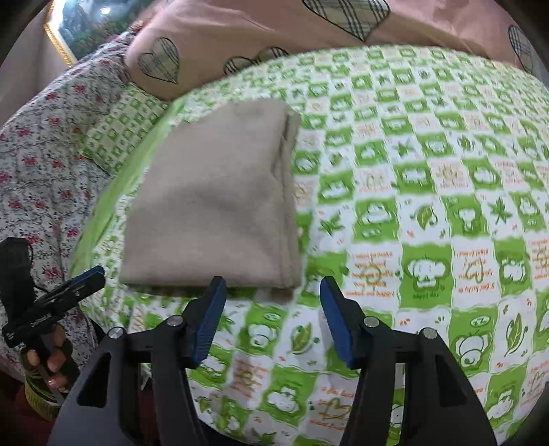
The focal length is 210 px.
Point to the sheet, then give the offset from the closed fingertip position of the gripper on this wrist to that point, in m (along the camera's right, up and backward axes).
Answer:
(411, 205), offset (0.117, 0.054, -0.022)

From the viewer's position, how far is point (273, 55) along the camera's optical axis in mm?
447

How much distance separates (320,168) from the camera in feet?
0.799

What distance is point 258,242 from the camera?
0.575 feet

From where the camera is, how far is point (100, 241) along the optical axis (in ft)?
1.193

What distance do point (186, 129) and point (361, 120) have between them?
0.291m

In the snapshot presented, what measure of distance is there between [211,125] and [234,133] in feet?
0.236

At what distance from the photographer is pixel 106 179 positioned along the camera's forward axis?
594mm

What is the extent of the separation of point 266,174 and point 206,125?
0.183 m

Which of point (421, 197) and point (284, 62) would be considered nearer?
point (421, 197)

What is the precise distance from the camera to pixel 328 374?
11.8 centimetres

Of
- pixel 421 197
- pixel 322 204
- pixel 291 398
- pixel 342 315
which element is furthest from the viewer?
pixel 322 204

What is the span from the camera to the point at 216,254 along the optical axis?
0.186 m

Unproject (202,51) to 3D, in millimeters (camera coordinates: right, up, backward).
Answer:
(-216, 535, -457)

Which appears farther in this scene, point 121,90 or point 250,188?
point 121,90

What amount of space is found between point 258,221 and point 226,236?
34 mm

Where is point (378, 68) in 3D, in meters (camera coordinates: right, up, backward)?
(0.209, 0.313, -0.293)

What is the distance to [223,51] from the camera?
454 millimetres
